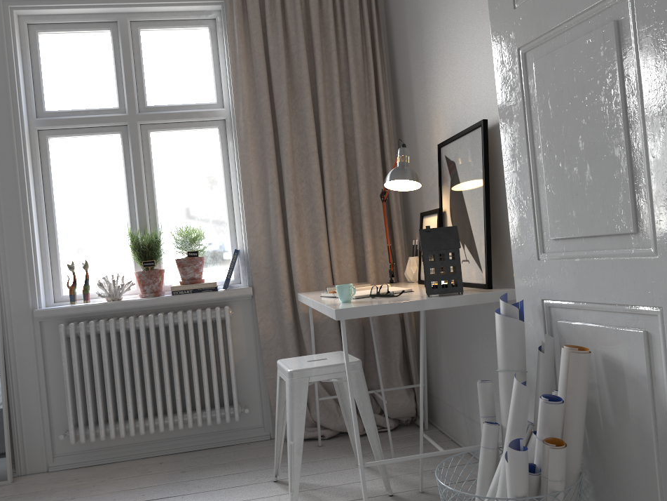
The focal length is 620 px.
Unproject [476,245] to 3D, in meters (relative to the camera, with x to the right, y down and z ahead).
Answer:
(0.54, -0.02, 2.35)

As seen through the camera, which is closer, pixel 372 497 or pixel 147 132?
pixel 372 497

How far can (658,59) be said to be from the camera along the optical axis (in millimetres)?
1324

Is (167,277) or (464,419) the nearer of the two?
(464,419)

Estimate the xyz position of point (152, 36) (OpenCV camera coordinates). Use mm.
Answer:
(-991, -1168, 3412)

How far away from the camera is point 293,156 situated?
10.8 feet

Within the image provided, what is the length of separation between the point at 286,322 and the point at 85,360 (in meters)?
1.01

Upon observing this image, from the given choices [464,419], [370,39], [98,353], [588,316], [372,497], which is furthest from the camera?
[370,39]

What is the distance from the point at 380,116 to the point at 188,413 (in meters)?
1.87

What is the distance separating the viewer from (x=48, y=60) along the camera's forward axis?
332cm

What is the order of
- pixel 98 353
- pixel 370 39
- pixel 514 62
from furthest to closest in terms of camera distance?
pixel 370 39 > pixel 98 353 > pixel 514 62

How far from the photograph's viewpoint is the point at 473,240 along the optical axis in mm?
2376

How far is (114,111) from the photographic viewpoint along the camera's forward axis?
335 centimetres

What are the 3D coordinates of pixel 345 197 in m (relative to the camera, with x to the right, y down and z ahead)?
(0.06, -0.28, 3.32)

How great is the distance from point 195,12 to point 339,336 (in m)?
1.92

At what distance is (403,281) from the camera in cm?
330

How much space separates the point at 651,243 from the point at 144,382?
8.59 feet

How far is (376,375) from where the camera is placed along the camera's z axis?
332cm

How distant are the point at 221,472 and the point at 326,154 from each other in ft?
5.46

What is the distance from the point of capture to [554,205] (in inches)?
66.2

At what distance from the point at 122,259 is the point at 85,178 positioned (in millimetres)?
474

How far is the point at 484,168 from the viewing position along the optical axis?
7.36 ft

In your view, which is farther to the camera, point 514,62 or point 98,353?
point 98,353
